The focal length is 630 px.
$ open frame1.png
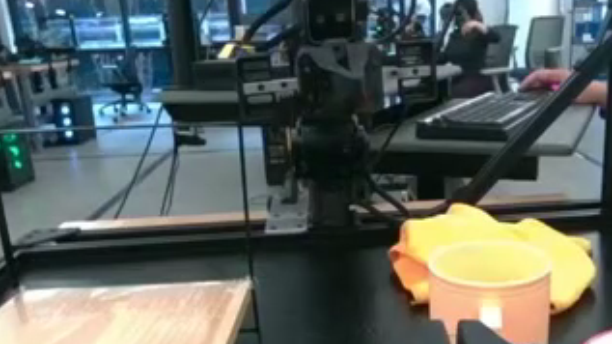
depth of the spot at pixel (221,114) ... 1.25 meters.
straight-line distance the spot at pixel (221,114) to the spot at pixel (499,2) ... 3.96 meters.
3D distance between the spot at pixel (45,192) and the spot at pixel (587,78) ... 4.18 meters.
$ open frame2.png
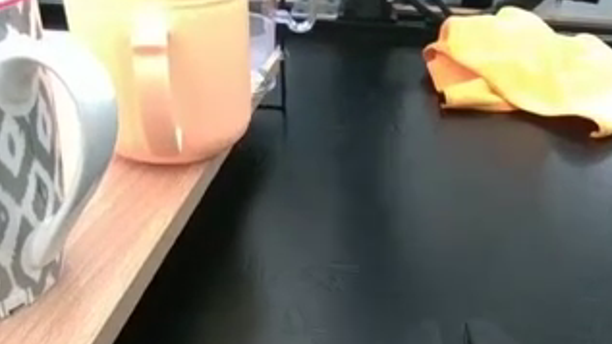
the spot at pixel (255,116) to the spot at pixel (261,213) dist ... 0.15 meters.
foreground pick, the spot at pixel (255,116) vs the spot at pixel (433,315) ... The spot at pixel (433,315).
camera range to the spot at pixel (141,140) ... 0.29 meters.
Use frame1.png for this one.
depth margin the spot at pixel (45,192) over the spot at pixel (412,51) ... 3.77 meters.
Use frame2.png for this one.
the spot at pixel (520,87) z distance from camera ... 0.54 meters.
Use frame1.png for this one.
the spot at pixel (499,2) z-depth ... 4.68 meters.
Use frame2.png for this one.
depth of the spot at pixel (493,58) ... 0.55 meters.
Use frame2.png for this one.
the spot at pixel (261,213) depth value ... 0.38 meters.
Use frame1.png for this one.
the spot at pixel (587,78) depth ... 0.73 meters.
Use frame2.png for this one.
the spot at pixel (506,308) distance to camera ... 0.30 meters.
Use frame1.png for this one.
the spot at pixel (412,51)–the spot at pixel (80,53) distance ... 5.36 meters.
